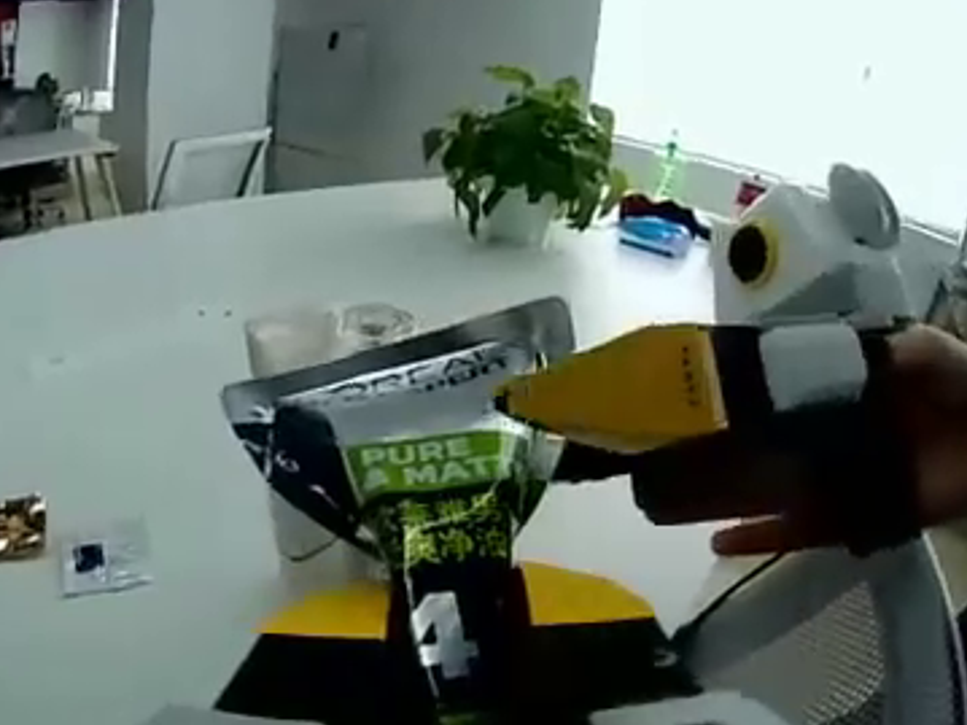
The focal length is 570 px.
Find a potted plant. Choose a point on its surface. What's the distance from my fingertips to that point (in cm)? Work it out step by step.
Where the fingertips would meet: pixel (438, 529), depth ≈ 12.4 cm
Potted plant: pixel (526, 163), depth ≈ 98.4 cm
Forward = object depth - fingertip depth = 98.4 - 12.4 = 86.0 cm
Right of the fingertips ≈ 14.0 cm
Down from the fingertips ≈ -31.2 cm
Straight-line distance = √(forward² + right² + down²) = √(86.0² + 14.0² + (-31.2)²) = 92.5 cm
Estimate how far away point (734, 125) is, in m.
2.129
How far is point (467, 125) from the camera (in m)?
1.041
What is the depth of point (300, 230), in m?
1.063
